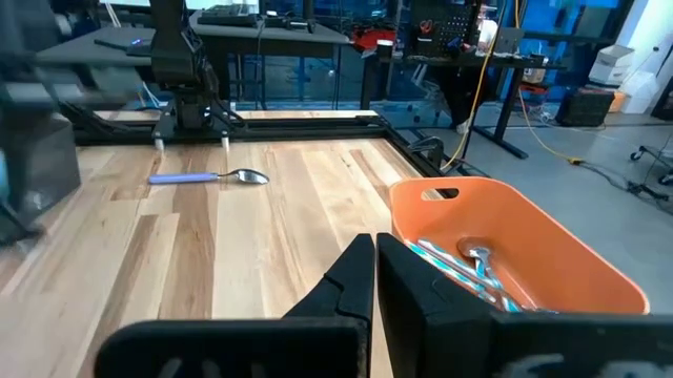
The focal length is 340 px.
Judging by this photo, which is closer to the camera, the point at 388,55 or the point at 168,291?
the point at 168,291

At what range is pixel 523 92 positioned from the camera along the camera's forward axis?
12.101 feet

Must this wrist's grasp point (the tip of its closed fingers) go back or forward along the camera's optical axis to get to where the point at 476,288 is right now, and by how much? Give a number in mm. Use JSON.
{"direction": "forward", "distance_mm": 223}

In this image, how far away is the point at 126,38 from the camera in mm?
1063

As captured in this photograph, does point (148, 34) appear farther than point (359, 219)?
Yes

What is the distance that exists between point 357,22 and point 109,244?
104.72 inches

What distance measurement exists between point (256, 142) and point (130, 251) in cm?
32.2

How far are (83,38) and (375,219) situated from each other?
44.35 inches

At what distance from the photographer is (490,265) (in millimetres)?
372

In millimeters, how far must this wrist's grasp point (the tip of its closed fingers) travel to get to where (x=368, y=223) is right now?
329

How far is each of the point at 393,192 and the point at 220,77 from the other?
30.73 inches

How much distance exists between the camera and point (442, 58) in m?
2.245

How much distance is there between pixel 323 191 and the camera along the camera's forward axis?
49.5 centimetres

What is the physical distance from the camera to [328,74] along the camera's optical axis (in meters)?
3.458

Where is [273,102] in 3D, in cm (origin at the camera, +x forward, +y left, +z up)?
(350.6, 70.9, 90.1)

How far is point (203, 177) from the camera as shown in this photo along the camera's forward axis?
48.9 cm

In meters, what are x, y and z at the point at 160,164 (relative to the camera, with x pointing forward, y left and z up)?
(0.526, 0.283, 0.039)

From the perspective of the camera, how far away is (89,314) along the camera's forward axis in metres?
0.284

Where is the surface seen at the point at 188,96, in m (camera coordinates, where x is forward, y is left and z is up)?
(0.575, 0.261, 0.159)

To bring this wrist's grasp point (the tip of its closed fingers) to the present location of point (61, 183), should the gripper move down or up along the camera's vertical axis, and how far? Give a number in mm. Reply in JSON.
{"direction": "up", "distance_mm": 27}

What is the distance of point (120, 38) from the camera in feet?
3.453

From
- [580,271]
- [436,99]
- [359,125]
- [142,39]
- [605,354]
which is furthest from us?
[436,99]

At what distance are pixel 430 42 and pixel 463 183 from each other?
2024 millimetres

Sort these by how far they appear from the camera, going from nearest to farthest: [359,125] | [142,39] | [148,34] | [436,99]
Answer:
[359,125] < [142,39] < [148,34] < [436,99]

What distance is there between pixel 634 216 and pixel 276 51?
8.361 feet

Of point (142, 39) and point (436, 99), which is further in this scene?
point (436, 99)

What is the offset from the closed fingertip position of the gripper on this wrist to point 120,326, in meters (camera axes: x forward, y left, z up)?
(0.169, 0.194, -0.094)
